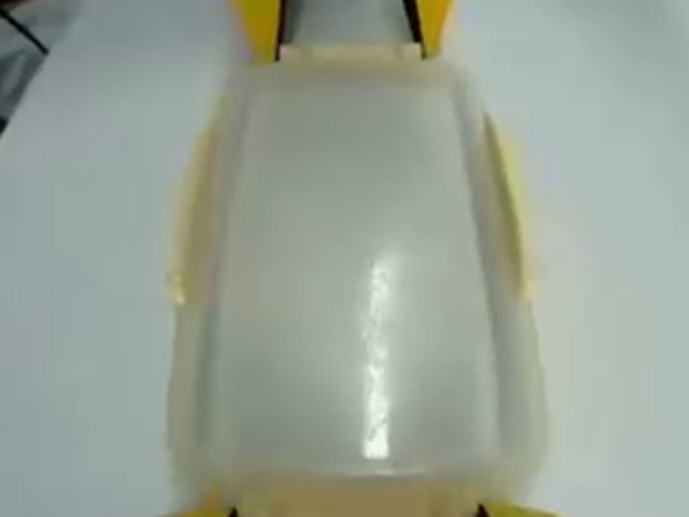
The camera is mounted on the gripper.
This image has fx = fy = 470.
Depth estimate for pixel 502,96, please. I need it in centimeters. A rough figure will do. around 20 centimeters
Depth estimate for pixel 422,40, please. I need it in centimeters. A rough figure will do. around 19 centimeters
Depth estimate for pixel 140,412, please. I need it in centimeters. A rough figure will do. around 13 centimeters
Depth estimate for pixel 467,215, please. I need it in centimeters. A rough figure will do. around 17 centimeters
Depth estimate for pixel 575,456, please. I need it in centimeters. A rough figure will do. around 12 centimeters
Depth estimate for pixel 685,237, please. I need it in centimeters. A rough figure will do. around 16 centimeters
